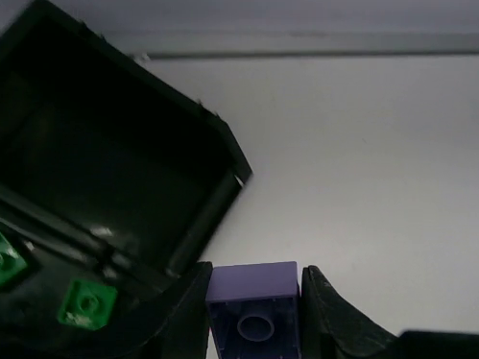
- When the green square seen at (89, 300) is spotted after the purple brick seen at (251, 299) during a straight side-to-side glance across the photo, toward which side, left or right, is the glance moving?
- left
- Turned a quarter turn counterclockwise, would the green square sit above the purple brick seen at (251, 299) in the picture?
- no
